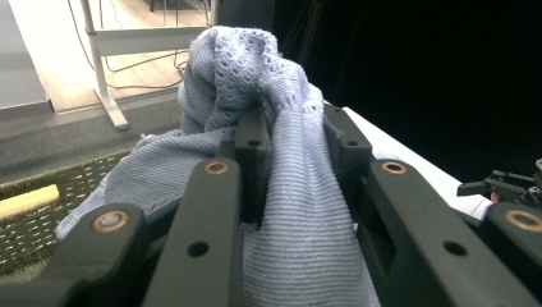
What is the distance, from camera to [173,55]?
2349mm

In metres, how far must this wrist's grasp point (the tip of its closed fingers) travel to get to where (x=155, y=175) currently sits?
0.052

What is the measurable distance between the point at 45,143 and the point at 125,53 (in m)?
0.665

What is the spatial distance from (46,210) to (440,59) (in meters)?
1.425

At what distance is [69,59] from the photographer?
196.6 cm

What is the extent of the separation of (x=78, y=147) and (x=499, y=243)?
5.355 ft

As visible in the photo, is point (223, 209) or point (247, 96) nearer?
point (223, 209)

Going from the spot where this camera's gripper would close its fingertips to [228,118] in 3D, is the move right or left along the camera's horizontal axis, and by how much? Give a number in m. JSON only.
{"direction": "left", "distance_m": 0.022}

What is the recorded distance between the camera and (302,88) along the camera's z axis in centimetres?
10.7

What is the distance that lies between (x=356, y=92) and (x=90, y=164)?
151.5 cm

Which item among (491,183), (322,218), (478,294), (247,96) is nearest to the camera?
(478,294)

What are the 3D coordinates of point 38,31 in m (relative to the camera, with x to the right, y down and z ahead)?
(-1.834, -0.965, 2.178)

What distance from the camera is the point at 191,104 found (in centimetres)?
12.6

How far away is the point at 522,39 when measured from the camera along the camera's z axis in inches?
38.04

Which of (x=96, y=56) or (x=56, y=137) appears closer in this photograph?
(x=56, y=137)

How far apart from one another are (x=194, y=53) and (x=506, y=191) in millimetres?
516

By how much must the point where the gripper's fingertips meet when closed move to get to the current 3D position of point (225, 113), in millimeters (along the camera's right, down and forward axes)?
(-23, -12, 6)

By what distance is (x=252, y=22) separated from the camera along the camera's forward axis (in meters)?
1.828

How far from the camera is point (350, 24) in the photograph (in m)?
1.511

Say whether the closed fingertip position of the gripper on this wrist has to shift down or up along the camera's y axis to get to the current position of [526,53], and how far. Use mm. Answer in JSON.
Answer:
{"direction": "up", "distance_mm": 347}

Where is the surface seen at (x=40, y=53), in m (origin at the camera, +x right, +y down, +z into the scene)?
(-1.629, -0.709, 1.944)

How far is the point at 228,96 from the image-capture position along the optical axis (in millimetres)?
108

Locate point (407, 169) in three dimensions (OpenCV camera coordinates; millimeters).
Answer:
(39, 5, 79)

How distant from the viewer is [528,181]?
1.372 feet

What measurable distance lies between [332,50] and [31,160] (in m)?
1.631

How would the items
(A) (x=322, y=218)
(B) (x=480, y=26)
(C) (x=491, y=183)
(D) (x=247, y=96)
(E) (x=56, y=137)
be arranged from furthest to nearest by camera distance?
(E) (x=56, y=137) → (B) (x=480, y=26) → (C) (x=491, y=183) → (D) (x=247, y=96) → (A) (x=322, y=218)
